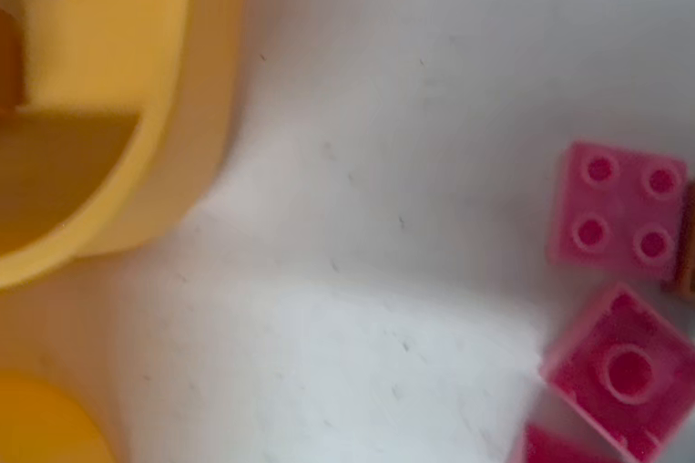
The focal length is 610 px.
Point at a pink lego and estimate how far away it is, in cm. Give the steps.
Location: (626, 369)
Edge pixels: (588, 419), (670, 324)
Span in pixels = √((670 − 588)² + (419 − 324)²) = 125 px
Real span ≈ 3.2 cm
Depth = focal length × real span ÷ span in pixels = 610 × 3.2 ÷ 125 = 15.6 cm
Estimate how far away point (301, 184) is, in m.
0.20
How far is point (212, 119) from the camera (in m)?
0.17
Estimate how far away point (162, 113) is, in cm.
13.3
